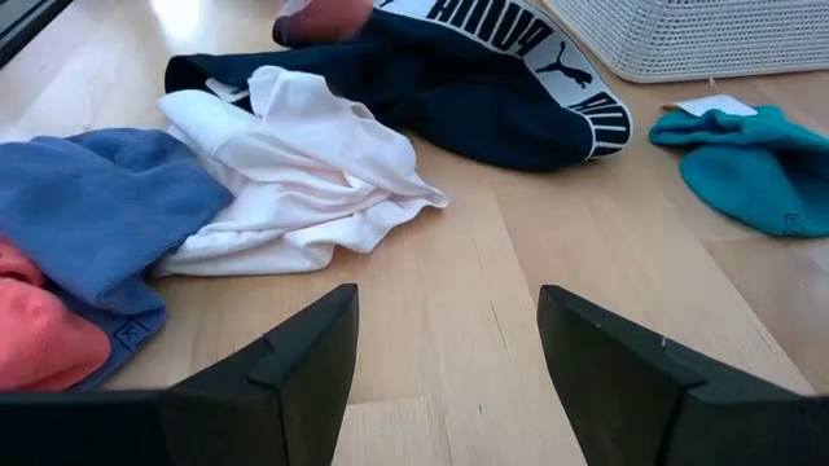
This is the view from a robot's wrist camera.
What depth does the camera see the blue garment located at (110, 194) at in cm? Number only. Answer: 17.9
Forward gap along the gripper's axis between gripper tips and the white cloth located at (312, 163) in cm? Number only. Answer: 9.7
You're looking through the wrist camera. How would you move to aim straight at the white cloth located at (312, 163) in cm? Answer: 5.8 to the left, 1.8 up
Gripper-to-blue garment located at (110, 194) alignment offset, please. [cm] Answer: 14.2 to the left, 0.8 up
